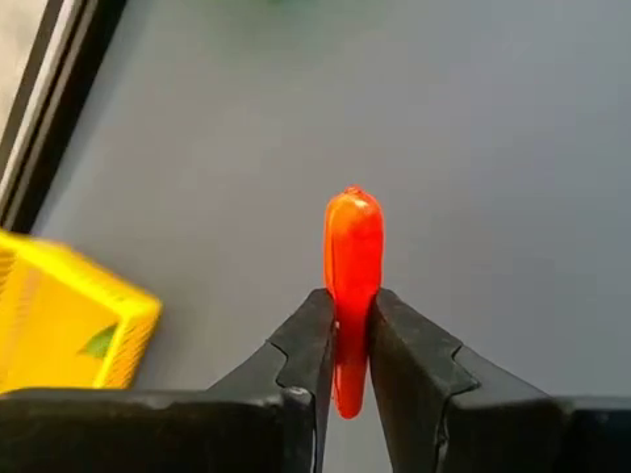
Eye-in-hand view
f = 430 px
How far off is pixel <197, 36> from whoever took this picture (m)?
0.256
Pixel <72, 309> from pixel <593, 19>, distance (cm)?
34.4
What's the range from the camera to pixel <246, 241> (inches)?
9.9
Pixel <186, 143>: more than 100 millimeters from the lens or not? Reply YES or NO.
YES
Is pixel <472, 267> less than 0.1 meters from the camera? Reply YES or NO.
NO
